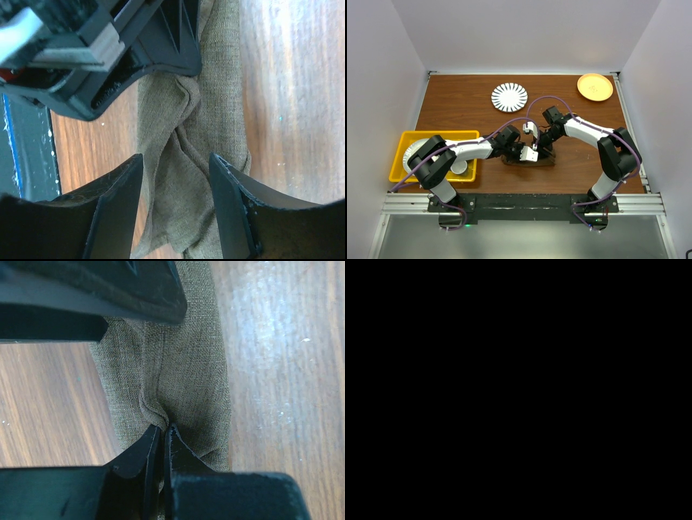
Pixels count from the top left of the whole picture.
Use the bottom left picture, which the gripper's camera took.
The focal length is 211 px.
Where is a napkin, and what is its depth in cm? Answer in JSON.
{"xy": [183, 369], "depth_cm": 12.6}
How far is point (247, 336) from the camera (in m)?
0.138
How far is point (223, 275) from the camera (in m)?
0.134
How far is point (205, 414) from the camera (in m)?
0.133
